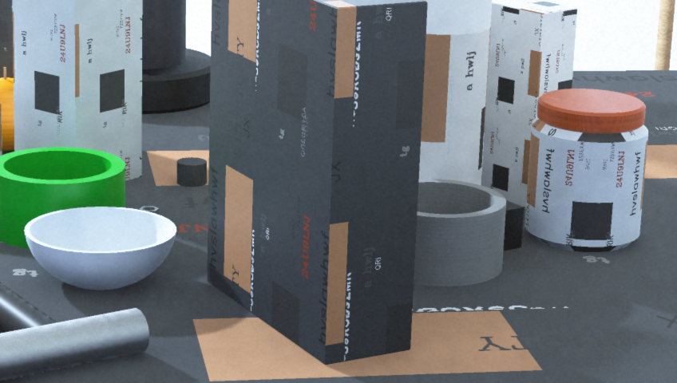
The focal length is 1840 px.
For this image, determine the depth of the bowl at 100,237. Use centimeters. Tell me briefly.
The bowl at 100,237 sits about 125.3 centimetres away.
Is the camera more than 60 centimetres away from the spot at 352,338? Yes or no?
Yes
Tell me the distance from the viewpoint to the spot at 474,248. Use centimeters. Tell me briefly.
Roughly 122.9 centimetres from the viewpoint.
What's the range from the camera to the cap at 192,171 in centimeters? Tell me briefly.
Roughly 142.8 centimetres from the viewpoint.
Give the depth of the spot at 82,303 relative to the camera. Use centimeters. Tell me briefly.
Its depth is about 117.4 centimetres.
How far is the spot at 236,170 from where the picture was taken in centimeters? Tell me briefly.
It's about 116.3 centimetres away.
